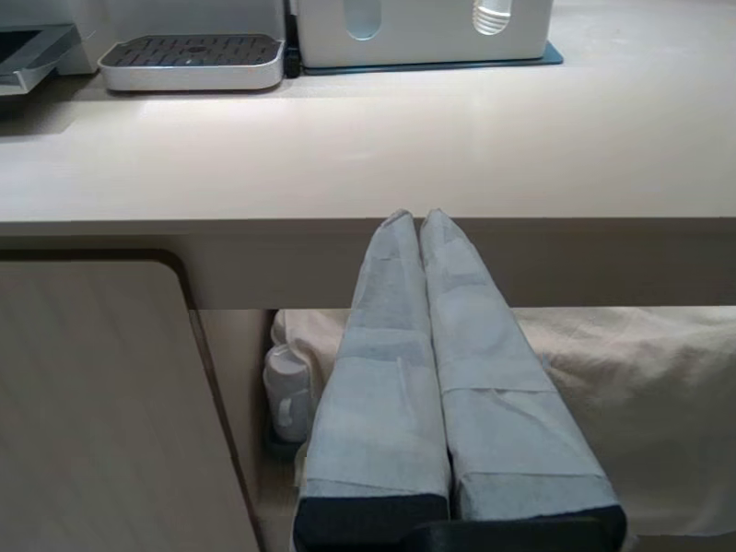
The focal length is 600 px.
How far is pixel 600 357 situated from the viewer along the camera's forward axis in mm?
769

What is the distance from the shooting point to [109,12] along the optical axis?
65.1cm

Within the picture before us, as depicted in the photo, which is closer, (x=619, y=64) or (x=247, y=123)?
(x=247, y=123)

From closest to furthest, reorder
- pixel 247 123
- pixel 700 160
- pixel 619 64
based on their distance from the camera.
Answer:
pixel 700 160
pixel 247 123
pixel 619 64

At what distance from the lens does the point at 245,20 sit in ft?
2.187

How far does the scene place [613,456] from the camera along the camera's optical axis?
31.29 inches

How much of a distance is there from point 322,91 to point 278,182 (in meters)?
0.177

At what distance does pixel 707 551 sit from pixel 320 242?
30.10 inches

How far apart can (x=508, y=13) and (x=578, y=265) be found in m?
0.318

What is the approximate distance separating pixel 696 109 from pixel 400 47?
31.0 cm

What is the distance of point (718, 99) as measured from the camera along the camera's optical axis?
0.607 metres

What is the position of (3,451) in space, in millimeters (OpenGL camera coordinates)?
(-406, -195, -665)

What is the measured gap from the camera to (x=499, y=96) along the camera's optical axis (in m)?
0.615

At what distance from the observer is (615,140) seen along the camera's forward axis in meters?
0.543

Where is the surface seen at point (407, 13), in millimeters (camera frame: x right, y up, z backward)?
(42, 280, -631)

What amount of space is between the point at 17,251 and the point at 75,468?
1.058ft

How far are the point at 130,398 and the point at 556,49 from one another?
61.3 cm

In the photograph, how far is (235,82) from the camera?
0.619 metres

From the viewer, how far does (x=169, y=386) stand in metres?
0.585

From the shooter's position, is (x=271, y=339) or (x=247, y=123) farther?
(x=271, y=339)

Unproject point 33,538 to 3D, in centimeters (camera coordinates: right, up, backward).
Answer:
(-45.5, -35.7, -81.4)

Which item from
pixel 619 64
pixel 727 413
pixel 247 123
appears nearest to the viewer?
pixel 247 123

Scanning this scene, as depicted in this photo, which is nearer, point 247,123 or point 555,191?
point 555,191
